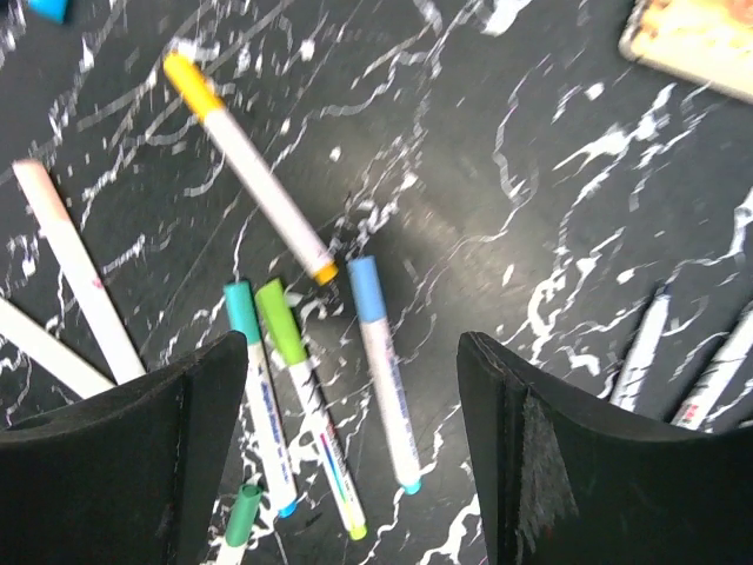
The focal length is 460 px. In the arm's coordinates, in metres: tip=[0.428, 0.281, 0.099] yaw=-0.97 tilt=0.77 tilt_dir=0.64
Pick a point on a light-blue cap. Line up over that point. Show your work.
Light-blue cap: at (365, 279)
Spot straight below the gripper: (361, 304)
Error right in the image ≈ 0.002 m
Error up in the image ≈ 0.012 m
Image right, in the arm's axes = (cos(yaw), sin(yaw)) = (cos(-0.97), sin(-0.97)) = (0.565, -0.825)
Image up, in the arm's axes = (-sin(yaw), cos(yaw)) = (0.825, 0.565)
Move = error right × image right + error up × image up = 0.002 × (0.565, -0.825) + 0.012 × (0.825, 0.565) = (0.011, 0.005) m
Goal = tip + move = (0.428, 0.281) + (0.011, 0.005) = (0.439, 0.286) m
Distance to move = √(0.011² + 0.005²) = 0.012 m
Lined up before moving (within 0.02 m)? 0.012 < 0.02, so yes
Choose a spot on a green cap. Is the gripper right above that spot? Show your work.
Green cap: at (275, 312)
Spot straight below the gripper: (361, 304)
Error right in the image ≈ -0.040 m
Error up in the image ≈ -0.004 m
Image right, in the arm's axes = (cos(yaw), sin(yaw)) = (cos(-0.97), sin(-0.97)) = (0.565, -0.825)
Image up, in the arm's axes = (-sin(yaw), cos(yaw)) = (0.825, 0.565)
Move = error right × image right + error up × image up = -0.040 × (0.565, -0.825) + (-0.004) × (0.825, 0.565) = (-0.026, 0.031) m
Goal = tip + move = (0.428, 0.281) + (-0.026, 0.031) = (0.402, 0.312) m
Distance to move = √((-0.026)² + 0.031²) = 0.040 m
Lined up (within 0.02 m)? 0.040 ≥ 0.02, so no
